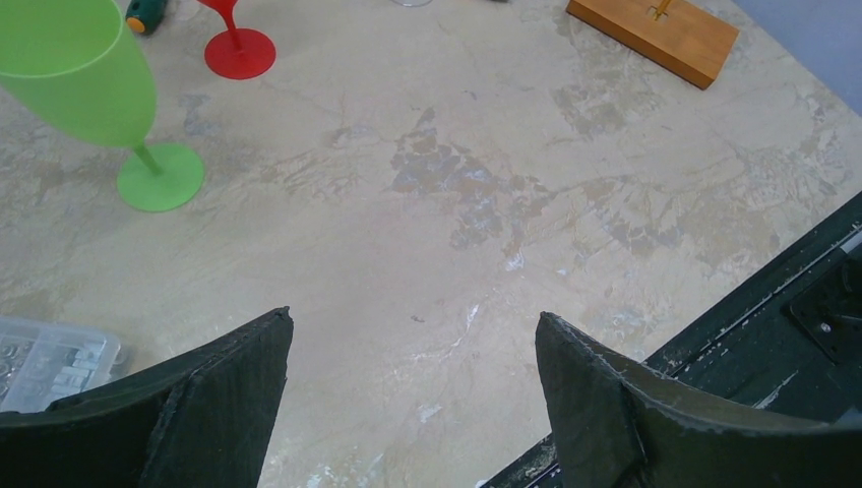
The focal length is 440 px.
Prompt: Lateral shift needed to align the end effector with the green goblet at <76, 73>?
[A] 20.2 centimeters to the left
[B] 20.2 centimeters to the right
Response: [A]

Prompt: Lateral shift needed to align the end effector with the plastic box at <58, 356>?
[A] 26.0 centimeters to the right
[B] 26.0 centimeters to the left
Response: [B]

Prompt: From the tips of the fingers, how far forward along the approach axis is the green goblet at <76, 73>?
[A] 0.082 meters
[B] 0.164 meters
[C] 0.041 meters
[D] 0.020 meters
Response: [B]

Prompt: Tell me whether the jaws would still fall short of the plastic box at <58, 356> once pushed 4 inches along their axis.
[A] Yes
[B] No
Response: [B]

